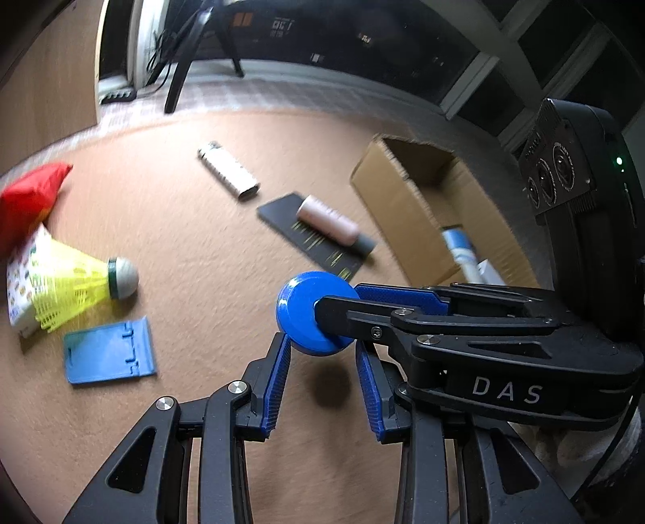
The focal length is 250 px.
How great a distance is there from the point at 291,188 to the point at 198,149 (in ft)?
0.352

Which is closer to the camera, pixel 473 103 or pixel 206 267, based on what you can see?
pixel 206 267

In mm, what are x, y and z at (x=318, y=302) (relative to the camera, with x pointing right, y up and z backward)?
(-3, -14, -124)

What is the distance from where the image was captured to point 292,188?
232mm

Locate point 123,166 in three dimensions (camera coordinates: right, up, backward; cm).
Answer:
(-20.4, 11.0, -17.3)

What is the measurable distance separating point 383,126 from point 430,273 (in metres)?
0.331

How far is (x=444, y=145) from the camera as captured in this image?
49.6 cm

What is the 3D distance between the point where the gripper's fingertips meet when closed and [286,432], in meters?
0.072

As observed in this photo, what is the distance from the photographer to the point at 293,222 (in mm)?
212

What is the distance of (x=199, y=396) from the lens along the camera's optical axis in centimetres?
12.8

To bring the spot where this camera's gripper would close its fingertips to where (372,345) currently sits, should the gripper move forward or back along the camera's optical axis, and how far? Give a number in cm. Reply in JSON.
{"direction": "back", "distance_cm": 2.3}

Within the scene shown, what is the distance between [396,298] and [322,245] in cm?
9.4

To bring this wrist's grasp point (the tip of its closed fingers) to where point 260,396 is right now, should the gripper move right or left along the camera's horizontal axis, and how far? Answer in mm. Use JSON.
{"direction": "left", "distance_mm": 21}

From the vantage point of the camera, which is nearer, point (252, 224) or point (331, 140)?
point (252, 224)

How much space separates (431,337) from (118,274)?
0.170 m

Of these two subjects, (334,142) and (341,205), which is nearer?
(341,205)

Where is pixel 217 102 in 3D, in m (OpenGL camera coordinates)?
(-0.154, 0.247, -0.270)

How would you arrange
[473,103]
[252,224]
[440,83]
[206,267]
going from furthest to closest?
1. [473,103]
2. [440,83]
3. [252,224]
4. [206,267]

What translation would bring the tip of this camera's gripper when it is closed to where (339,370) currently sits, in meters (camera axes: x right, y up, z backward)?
(0.011, -0.034, -0.039)

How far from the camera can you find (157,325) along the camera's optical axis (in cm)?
13.6

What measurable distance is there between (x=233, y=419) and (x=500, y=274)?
347 mm

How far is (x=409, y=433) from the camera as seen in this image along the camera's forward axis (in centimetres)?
6.3

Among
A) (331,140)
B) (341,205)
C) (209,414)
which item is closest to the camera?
(209,414)

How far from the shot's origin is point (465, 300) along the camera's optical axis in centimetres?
12.1

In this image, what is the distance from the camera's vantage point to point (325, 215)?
204 millimetres

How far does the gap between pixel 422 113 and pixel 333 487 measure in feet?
2.664

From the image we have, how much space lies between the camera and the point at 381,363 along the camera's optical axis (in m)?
0.094
